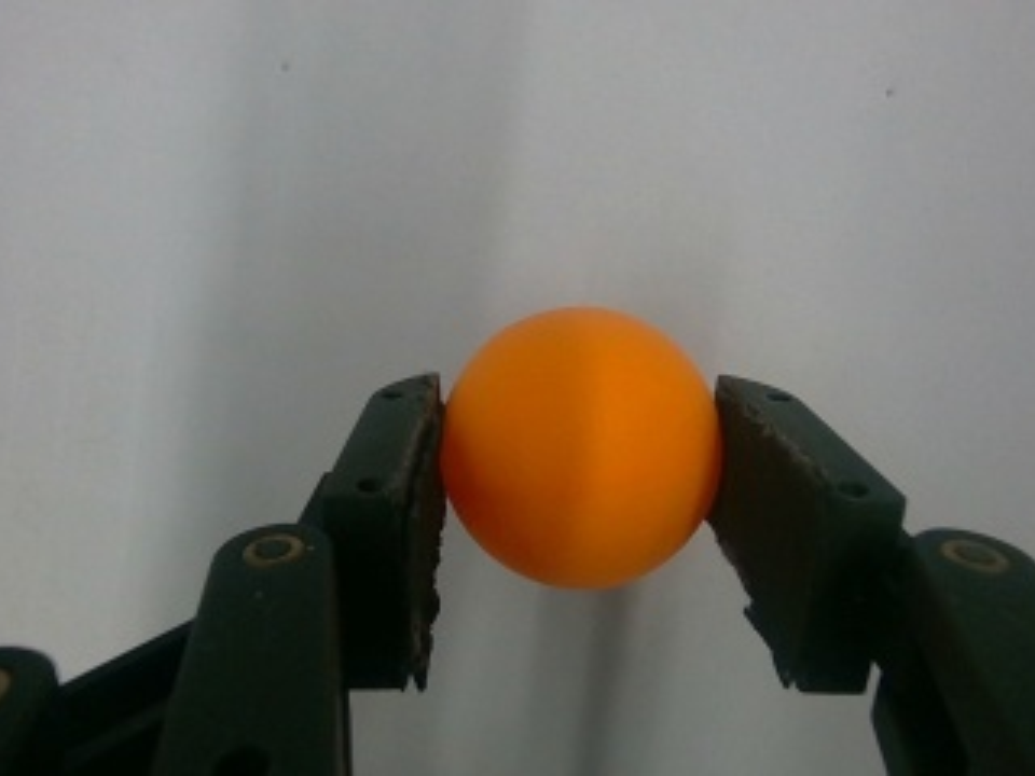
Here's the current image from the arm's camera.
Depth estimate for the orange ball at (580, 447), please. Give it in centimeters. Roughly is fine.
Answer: 8cm
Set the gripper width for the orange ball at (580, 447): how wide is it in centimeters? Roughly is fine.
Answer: 3cm
